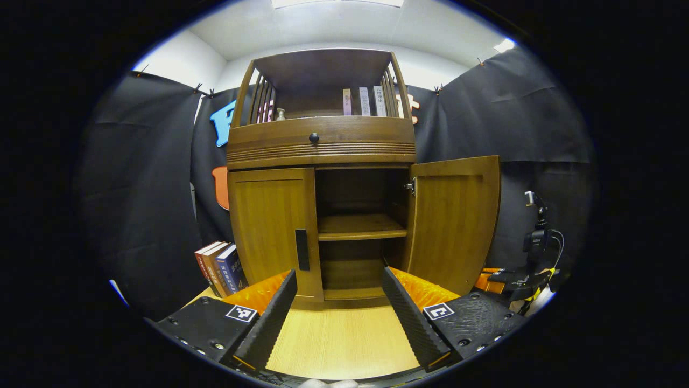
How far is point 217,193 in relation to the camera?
86.9cm

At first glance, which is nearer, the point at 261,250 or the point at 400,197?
the point at 261,250

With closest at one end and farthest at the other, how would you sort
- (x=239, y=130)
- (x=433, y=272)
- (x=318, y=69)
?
(x=433, y=272)
(x=239, y=130)
(x=318, y=69)

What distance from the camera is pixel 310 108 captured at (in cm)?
79.3

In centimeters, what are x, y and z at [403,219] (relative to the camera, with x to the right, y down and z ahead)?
(20.4, 8.7, 54.0)

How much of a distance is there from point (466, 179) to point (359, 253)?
747 mm

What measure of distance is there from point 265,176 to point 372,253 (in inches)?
27.99

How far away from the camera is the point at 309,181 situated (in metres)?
0.449

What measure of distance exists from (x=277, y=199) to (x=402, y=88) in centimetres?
56.5

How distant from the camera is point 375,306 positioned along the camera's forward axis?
532 mm

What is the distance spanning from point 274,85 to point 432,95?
113.2 centimetres

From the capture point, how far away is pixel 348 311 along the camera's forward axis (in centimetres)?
51.6

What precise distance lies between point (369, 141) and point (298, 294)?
0.602 m

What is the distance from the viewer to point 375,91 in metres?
0.624

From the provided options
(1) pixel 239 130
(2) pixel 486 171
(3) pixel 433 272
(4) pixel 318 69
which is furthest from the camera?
(4) pixel 318 69

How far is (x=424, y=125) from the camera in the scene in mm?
1011

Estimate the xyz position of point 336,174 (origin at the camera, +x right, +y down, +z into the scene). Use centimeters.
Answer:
(-2.5, -12.1, 84.9)

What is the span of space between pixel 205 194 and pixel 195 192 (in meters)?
0.104

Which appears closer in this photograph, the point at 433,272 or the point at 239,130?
the point at 433,272

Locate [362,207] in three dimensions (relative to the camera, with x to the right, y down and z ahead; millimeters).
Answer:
(105, 69, 862)

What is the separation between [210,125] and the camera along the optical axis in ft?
2.693

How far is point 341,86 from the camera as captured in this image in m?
0.719

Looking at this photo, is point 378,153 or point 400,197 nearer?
point 378,153
